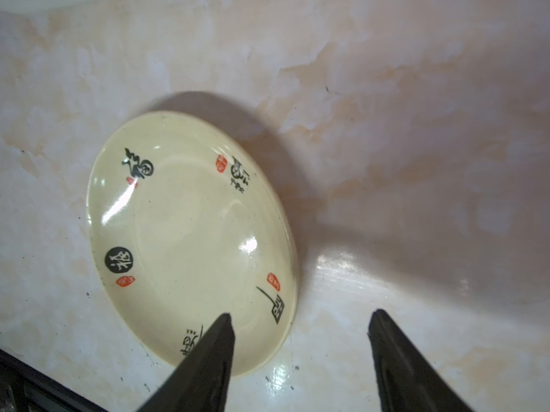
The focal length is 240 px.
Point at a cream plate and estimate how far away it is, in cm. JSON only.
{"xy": [195, 253], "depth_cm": 15.7}
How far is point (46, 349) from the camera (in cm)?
25.1
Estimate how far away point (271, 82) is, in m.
0.122
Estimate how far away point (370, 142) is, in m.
0.112
